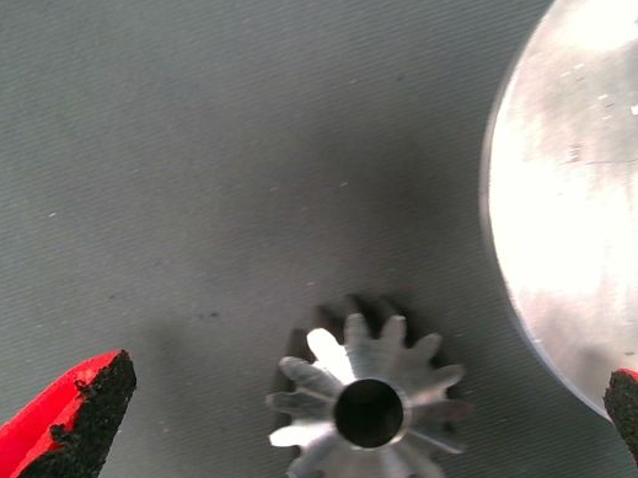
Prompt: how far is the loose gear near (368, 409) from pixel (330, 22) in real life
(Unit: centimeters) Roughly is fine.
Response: 9 centimeters

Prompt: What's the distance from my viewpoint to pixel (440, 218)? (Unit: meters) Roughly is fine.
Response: 0.11 meters

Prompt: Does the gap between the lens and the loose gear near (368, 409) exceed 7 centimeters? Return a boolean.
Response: True

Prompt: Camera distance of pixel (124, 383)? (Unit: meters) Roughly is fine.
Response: 0.09 meters

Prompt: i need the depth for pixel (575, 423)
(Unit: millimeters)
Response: 116 millimeters

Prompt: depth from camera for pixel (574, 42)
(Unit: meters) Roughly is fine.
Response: 0.11 meters

